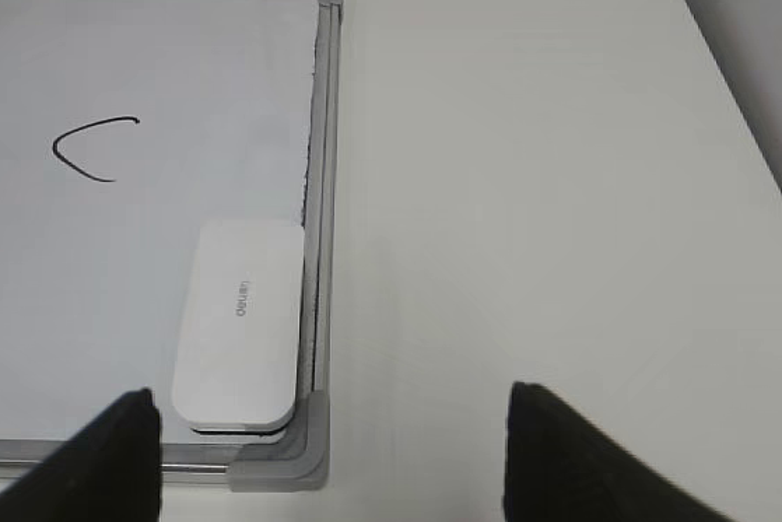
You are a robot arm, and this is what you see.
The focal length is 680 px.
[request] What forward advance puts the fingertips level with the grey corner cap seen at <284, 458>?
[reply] 17 centimeters.
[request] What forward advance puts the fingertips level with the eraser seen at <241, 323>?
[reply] 22 centimeters.
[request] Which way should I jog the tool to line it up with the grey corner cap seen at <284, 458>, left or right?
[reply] Left.
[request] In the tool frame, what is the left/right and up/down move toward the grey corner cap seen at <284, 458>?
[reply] Left 2 centimeters / down 14 centimeters.
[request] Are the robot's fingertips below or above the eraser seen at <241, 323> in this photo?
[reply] Below.
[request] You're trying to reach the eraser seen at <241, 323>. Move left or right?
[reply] Left.
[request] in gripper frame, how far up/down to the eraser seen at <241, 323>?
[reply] Down 9 centimeters.
